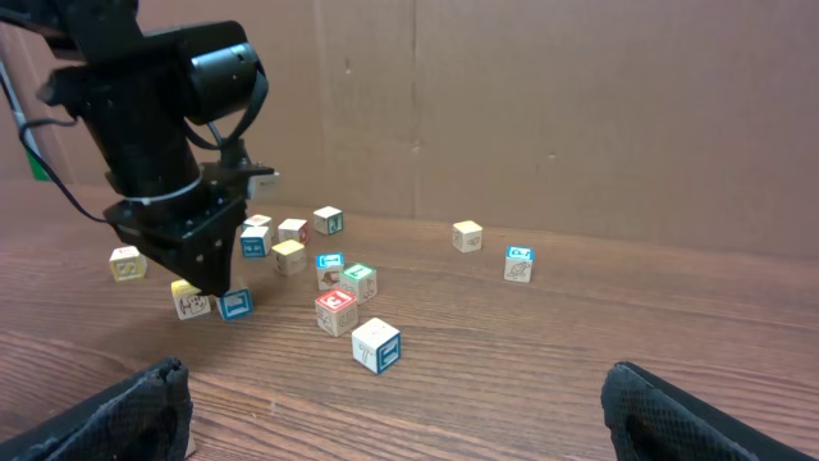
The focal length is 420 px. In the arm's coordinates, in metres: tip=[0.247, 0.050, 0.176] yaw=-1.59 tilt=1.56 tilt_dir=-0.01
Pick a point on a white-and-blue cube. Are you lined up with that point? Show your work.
White-and-blue cube: pixel (374, 345)
Where the gripper would land, going straight down: below the picture
Error right in the picture ≈ -0.029 m
Error up in the picture ≈ 0.197 m
Picture right, in the arm's axes = (cos(yaw), sin(yaw)) = (cos(-1.59), sin(-1.59)) = (-0.019, -1.000)
Picture up, in the arm's axes = (-sin(yaw), cos(yaw)) = (1.000, -0.019)
Move = error right × picture right + error up × picture up = -0.029 × (-0.019, -1.000) + 0.197 × (1.000, -0.019) = (0.198, 0.025) m
Goal = tip + move = (0.247, 0.050) + (0.198, 0.025) = (0.445, 0.075) m
Distance to move = √(0.198² + 0.025²) = 0.200 m
Lined up (within 0.02 m)? 0.200 ≥ 0.02, so no
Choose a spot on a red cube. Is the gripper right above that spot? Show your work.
Red cube: pixel (335, 307)
Where the gripper would land, going straight down: below the picture
Error right in the picture ≈ -0.069 m
Error up in the picture ≈ 0.250 m
Picture right, in the arm's axes = (cos(yaw), sin(yaw)) = (cos(-1.59), sin(-1.59)) = (-0.019, -1.000)
Picture up, in the arm's axes = (-sin(yaw), cos(yaw)) = (1.000, -0.019)
Move = error right × picture right + error up × picture up = -0.069 × (-0.019, -1.000) + 0.250 × (1.000, -0.019) = (0.251, 0.064) m
Goal = tip + move = (0.247, 0.050) + (0.251, 0.064) = (0.498, 0.114) m
Distance to move = √(0.251² + 0.064²) = 0.259 m
Lined up (within 0.02 m)? 0.259 ≥ 0.02, so no
